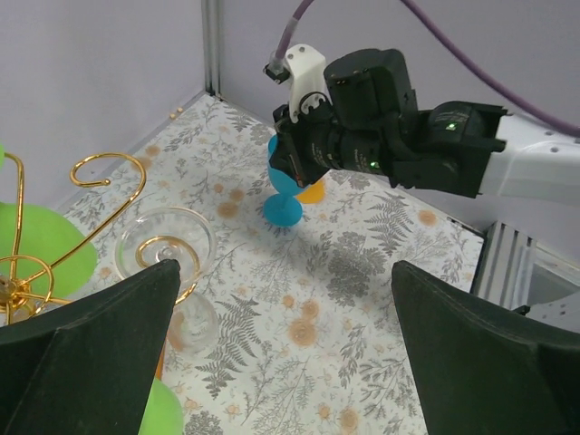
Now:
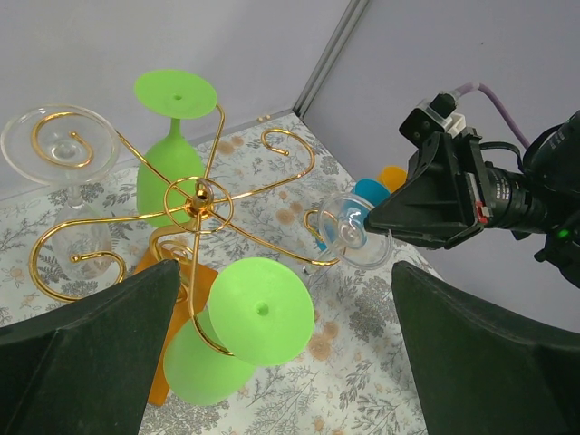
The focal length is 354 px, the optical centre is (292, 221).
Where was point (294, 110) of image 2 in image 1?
[207, 89]
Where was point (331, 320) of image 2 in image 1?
[307, 299]
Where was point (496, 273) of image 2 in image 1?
hidden
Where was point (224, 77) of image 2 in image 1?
[95, 94]
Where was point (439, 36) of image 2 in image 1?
out of view
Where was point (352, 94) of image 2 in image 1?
[252, 49]
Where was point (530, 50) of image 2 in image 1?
out of view
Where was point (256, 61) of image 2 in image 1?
[122, 61]
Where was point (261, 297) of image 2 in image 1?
hidden
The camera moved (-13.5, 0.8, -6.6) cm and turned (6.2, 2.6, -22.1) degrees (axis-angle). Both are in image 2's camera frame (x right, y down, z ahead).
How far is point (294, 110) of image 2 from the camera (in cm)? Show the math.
In image 1: (207, 89)
Lens distortion: small
Corrected for the turn = (207, 89) rotated by (-6.2, -2.6, 22.1) degrees = (241, 105)
Disparity in x = 241 - 294 = -53 px
Pixels from centre = 241 - 292 = -51 px
Depth = (focal length * move right - pixels from centre * move ahead) / disparity = (354 * (-13.5) - (-51) * (-6.6)) / (-53) = (-4779 - 336.6) / (-53) = -5115.6 / (-53) = 96.5 cm
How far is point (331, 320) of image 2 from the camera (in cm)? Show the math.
In image 1: (307, 299)
Lens distortion: small
Corrected for the turn = (307, 299) rotated by (-6.2, -2.6, 22.1) degrees = (253, 336)
Disparity in x = 253 - 331 = -78 px
Pixels from centre = 253 - 292 = -39 px
Depth = (focal length * move right - pixels from centre * move ahead) / disparity = (354 * (-13.5) - (-39) * (-6.6)) / (-78) = (-4779 - 257.4) / (-78) = -5036.4 / (-78) = 64.6 cm
